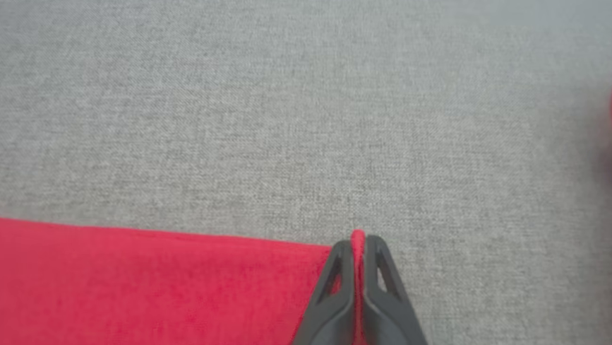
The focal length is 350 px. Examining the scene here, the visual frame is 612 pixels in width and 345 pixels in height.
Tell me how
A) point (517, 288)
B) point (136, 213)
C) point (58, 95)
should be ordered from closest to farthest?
point (517, 288)
point (136, 213)
point (58, 95)

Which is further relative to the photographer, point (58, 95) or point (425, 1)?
point (425, 1)

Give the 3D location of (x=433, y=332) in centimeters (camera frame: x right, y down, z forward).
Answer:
(3.7, 4.6, 9.2)

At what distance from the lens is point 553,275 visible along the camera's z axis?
9.8 centimetres

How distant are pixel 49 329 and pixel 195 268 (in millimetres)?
40

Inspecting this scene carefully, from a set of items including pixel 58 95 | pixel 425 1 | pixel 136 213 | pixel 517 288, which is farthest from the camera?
pixel 425 1

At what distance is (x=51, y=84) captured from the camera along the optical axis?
150 mm

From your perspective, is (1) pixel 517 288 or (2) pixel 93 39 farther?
(2) pixel 93 39

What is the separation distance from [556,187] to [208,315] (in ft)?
0.402

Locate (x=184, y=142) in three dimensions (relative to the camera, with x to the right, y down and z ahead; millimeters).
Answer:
(-42, -10, 131)

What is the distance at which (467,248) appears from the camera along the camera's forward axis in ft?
0.342

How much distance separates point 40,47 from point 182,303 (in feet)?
0.433

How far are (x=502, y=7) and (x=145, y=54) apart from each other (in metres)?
0.162

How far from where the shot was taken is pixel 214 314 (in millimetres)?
96

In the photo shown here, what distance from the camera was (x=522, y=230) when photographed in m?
0.106

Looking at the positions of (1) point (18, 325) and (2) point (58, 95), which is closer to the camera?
(1) point (18, 325)

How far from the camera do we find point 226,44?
0.157 m

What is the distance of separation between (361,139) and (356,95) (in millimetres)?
21

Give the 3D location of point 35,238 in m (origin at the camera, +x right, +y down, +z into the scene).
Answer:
(-0.081, 0.020, 0.112)

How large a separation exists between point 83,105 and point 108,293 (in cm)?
7.6

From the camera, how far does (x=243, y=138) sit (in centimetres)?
13.1

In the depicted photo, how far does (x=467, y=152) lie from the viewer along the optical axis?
4.82 inches

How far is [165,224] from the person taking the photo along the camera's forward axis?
0.378 ft
